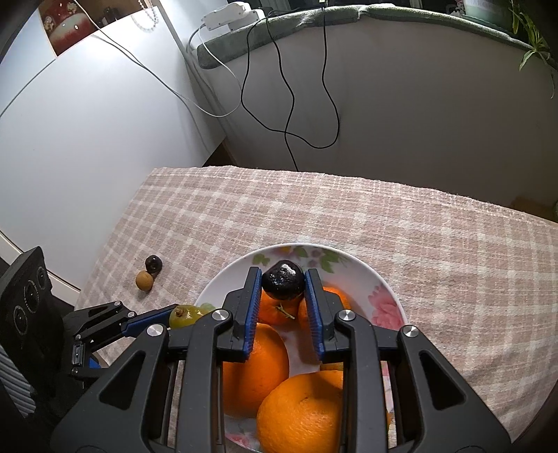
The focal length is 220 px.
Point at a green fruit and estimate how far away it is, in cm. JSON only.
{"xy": [185, 315], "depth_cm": 13.0}
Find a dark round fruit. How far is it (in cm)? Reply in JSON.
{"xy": [283, 279], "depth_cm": 11.3}
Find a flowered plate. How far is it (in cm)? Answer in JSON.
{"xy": [372, 299], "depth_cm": 14.0}
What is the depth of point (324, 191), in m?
0.25
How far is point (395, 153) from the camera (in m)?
0.47
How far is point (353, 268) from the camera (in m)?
0.15
